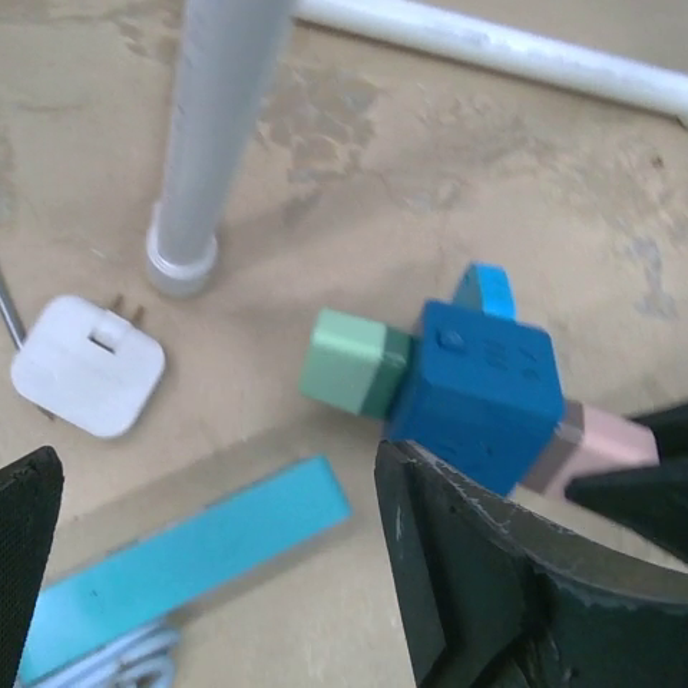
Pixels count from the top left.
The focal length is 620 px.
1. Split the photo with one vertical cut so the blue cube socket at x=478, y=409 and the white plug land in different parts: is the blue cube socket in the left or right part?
right
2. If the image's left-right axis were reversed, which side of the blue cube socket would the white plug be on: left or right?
right
